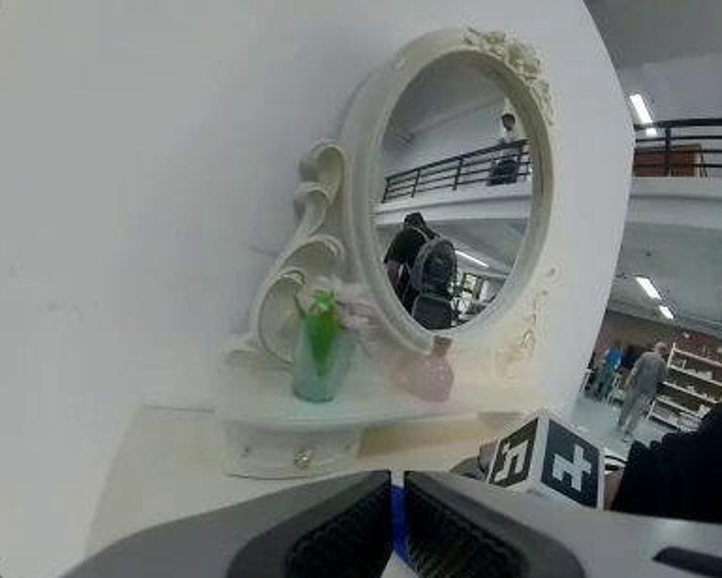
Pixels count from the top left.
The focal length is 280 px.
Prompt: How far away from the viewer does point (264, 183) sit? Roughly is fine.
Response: approximately 41 centimetres

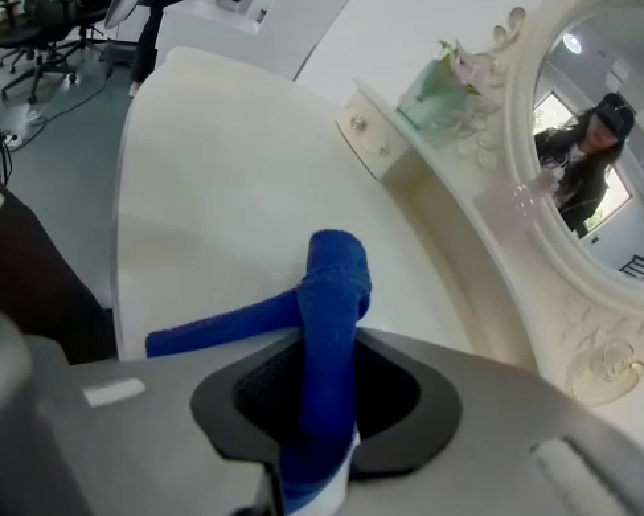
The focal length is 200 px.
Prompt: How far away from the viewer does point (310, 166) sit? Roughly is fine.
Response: approximately 22 centimetres

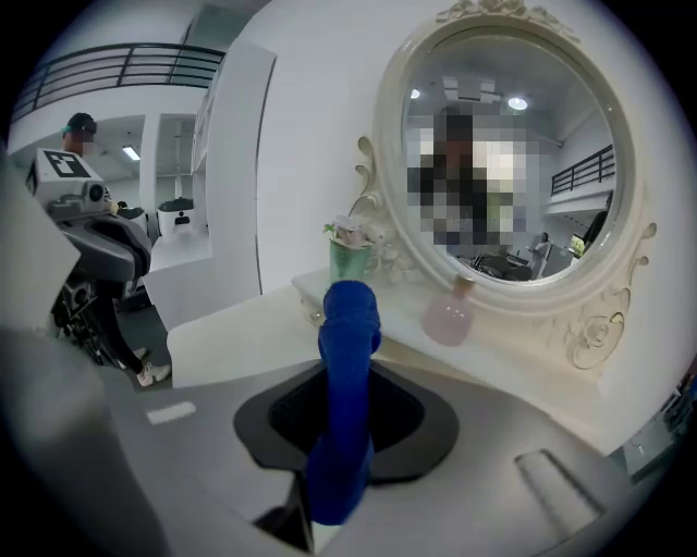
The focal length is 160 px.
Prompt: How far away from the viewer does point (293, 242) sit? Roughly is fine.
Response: approximately 63 centimetres

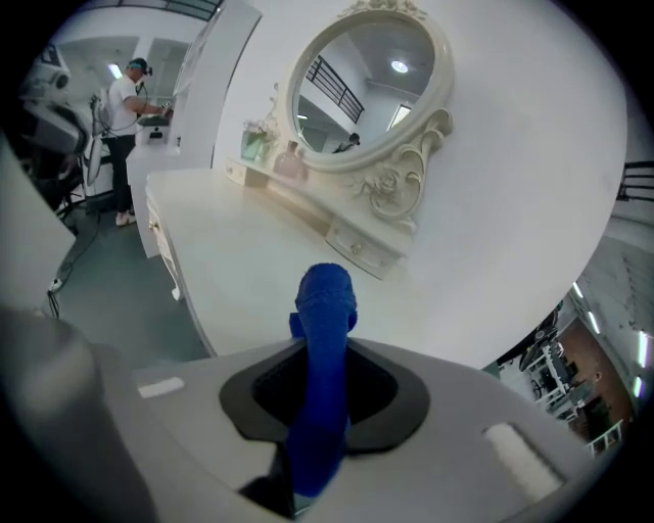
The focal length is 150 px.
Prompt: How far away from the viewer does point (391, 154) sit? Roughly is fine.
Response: approximately 32 centimetres

